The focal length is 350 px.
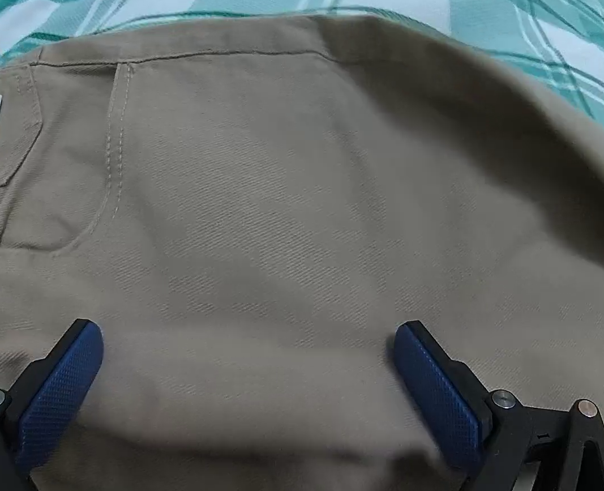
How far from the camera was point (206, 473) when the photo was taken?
0.082 metres

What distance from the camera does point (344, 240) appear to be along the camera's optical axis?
0.121 meters

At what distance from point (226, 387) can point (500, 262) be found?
0.105m

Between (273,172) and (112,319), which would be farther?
(273,172)

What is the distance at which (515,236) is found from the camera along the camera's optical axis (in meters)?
0.121

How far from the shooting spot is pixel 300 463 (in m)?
0.084

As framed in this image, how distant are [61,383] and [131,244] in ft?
0.192

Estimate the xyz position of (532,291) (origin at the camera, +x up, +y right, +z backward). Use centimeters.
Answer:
(-1.8, 8.8, -11.0)

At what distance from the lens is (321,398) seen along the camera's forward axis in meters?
0.095

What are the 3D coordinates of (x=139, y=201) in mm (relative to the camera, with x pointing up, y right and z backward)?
(16, -59, -117)

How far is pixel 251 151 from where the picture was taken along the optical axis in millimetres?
127

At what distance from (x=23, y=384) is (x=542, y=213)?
0.189 m

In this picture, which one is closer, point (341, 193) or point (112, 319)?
point (112, 319)

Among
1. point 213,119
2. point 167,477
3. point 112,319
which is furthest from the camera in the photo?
point 213,119

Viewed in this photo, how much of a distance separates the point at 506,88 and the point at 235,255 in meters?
0.126

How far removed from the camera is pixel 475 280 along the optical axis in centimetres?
11.4

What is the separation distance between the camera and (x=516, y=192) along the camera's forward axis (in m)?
0.129

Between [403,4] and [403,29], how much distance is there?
94 mm

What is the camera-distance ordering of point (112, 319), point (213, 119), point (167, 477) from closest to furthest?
point (167, 477)
point (112, 319)
point (213, 119)

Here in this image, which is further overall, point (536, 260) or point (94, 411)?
point (536, 260)

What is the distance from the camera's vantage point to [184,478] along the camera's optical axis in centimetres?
8.0

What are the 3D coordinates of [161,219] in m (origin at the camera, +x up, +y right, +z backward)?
(0.009, -0.050, -0.118)

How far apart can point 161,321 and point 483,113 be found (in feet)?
0.496
